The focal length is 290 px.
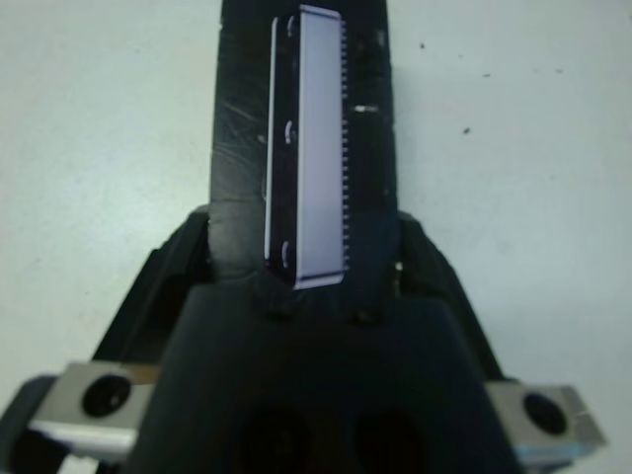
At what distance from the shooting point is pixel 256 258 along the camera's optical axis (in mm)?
84

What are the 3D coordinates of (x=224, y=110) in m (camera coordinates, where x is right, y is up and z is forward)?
(-0.024, 0.041, 0.093)

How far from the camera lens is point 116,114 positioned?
0.120 meters

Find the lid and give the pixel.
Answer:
(318, 148)

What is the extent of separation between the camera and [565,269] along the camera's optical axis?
11.3 centimetres

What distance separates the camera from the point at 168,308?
7.0cm

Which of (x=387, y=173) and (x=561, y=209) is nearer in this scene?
(x=387, y=173)

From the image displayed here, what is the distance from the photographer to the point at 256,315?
0.054 metres

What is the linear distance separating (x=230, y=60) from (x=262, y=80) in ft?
0.042

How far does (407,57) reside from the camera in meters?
0.125

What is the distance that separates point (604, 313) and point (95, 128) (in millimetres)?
217

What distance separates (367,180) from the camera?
0.090 metres

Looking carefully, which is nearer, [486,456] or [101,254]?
[486,456]

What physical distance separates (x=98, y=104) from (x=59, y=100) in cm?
1.8

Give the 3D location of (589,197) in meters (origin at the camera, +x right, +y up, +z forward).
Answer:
(0.118, 0.017, 0.116)

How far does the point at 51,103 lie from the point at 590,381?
0.244 metres

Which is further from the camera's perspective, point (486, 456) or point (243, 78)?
point (243, 78)

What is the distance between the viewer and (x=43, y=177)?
118 millimetres
